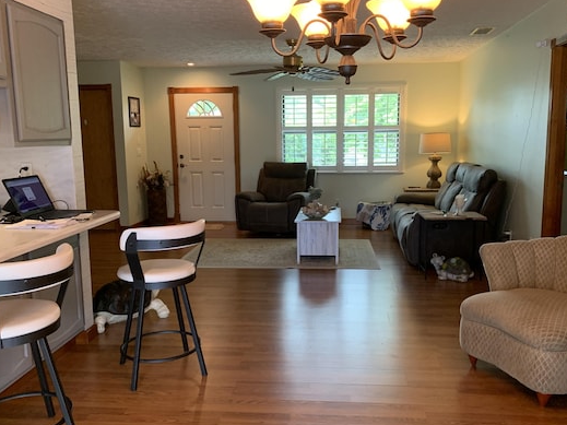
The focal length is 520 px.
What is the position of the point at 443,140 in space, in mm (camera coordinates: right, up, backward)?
(2147, 969, -6904)

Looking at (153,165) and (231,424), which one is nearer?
(231,424)

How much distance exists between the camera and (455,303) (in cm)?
396

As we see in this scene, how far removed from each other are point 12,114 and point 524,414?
2952 millimetres

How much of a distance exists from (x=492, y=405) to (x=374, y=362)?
0.70 m

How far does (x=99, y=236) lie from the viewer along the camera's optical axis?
269 inches

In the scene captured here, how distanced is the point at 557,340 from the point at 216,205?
6.04 meters

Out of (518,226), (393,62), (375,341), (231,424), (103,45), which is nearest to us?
(231,424)

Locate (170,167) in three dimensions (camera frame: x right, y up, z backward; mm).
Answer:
(-1684, 669, -7843)

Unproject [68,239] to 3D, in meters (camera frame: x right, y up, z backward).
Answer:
(-1.26, -0.16, -3.08)

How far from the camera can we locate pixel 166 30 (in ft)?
16.5

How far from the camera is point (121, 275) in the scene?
104 inches

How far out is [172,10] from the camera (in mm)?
4278

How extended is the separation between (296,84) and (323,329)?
488cm

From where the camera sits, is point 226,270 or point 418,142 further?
point 418,142

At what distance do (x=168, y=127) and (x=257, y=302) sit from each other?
446cm

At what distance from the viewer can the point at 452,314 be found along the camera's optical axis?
372 cm

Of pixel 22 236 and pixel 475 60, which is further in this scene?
pixel 475 60

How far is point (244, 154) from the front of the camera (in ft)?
25.4

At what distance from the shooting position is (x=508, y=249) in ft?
9.50

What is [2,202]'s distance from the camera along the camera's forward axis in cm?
321

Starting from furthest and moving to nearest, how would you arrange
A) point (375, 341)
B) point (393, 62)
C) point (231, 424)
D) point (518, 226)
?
1. point (393, 62)
2. point (518, 226)
3. point (375, 341)
4. point (231, 424)

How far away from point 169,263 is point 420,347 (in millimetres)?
1584
